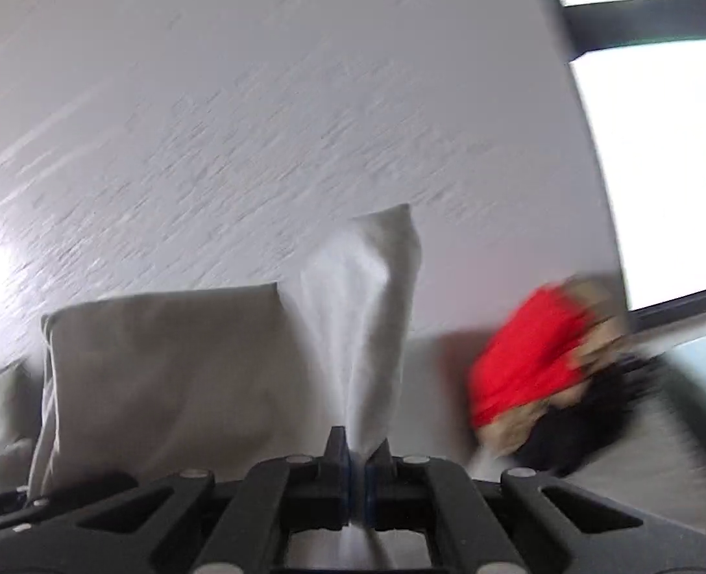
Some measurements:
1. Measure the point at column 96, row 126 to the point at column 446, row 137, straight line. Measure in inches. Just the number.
26
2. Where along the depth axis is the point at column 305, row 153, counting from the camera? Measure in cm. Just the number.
77
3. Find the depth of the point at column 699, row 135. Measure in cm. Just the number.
70
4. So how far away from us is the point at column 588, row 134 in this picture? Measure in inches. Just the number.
27
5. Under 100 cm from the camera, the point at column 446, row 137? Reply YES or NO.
YES
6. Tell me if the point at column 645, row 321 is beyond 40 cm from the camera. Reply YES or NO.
YES
